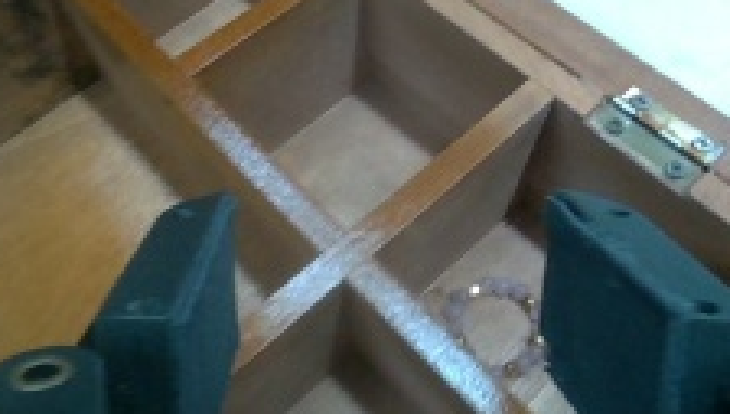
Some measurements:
Q: Estimate how far from the lens the dividers at column 291, row 200 is. Answer in centimeters. Number only.
A: 14.9
Q: Tell me the distance between the camera and pixel column 8, row 164. Answer in centimeters. Number only.
A: 21.6
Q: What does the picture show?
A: A gripper's two dark jaws are over a wooden box split into compartments, one of which holds a beaded bracelet.
Q: Check: the brass hinge at column 656, row 135 nearer than 10 cm to camera? (yes/no)
A: no
Q: Work out whether pixel column 516, row 37 or pixel column 21, row 246 is the more distant one.
A: pixel column 21, row 246
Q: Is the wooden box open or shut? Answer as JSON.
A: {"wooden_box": "open"}
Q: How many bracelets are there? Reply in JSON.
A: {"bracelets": 1}
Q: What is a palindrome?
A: A palindrome is a word or phrase that reads the same backwards as forwards, such as "level".
